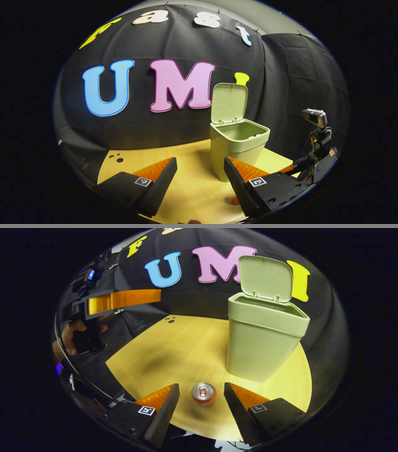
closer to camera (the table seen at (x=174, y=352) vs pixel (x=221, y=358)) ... pixel (x=221, y=358)
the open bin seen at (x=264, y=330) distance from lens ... 163 mm
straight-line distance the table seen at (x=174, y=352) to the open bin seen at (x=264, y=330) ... 396 mm
